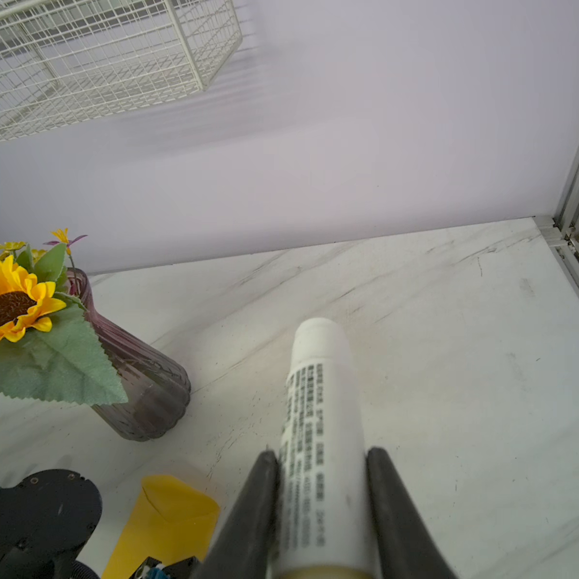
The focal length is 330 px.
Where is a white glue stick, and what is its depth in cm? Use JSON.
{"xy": [323, 547], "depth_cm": 6.3}
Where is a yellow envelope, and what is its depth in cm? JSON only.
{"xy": [169, 527], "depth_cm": 36.1}
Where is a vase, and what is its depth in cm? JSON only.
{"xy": [156, 382], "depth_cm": 39.5}
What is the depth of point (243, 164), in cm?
52.6
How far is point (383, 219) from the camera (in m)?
0.581
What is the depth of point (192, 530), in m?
0.354
